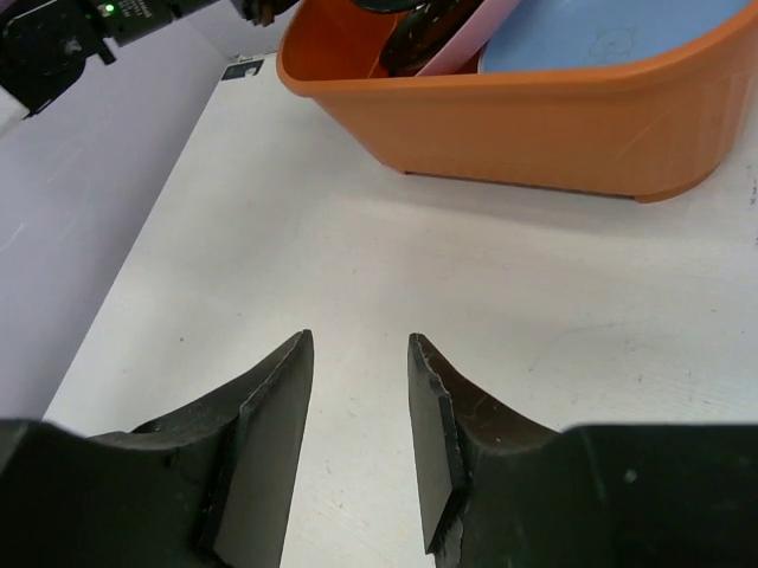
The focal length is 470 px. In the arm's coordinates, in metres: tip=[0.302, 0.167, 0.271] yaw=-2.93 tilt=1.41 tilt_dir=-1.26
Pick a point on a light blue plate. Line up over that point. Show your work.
Light blue plate: pixel (548, 34)
Where the gripper would land: (545, 456)
Offset right in the image ≈ 0.077 m
Offset up in the image ≈ 0.328 m
Image right, in the arm's axes = (cos(yaw), sin(yaw)) = (cos(-2.93), sin(-2.93)) = (-0.978, -0.210)
Image up, in the arm's axes = (-sin(yaw), cos(yaw)) = (0.210, -0.978)
Move = offset right * image right + offset up * image up = 0.077 * (-0.978, -0.210) + 0.328 * (0.210, -0.978) = (-0.006, -0.337) m
Goal = tip + move = (0.302, 0.167) + (-0.006, -0.337) = (0.296, -0.170) m
Distance to move = sqrt((-0.006)^2 + (-0.337)^2) = 0.337 m
Lined up to begin with (within 0.02 m)? 0.337 >= 0.02, so no
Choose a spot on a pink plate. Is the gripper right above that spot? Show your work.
Pink plate: pixel (448, 56)
Where the gripper would land: (545, 456)
Offset right in the image ≈ -0.001 m
Offset up in the image ≈ 0.303 m
Image right, in the arm's axes = (cos(yaw), sin(yaw)) = (cos(-2.93), sin(-2.93)) = (-0.978, -0.210)
Image up, in the arm's axes = (-sin(yaw), cos(yaw)) = (0.210, -0.978)
Move = offset right * image right + offset up * image up = -0.001 * (-0.978, -0.210) + 0.303 * (0.210, -0.978) = (0.065, -0.296) m
Goal = tip + move = (0.302, 0.167) + (0.065, -0.296) = (0.367, -0.129) m
Distance to move = sqrt(0.065^2 + (-0.296)^2) = 0.303 m
Lined up (within 0.02 m)? 0.303 >= 0.02, so no
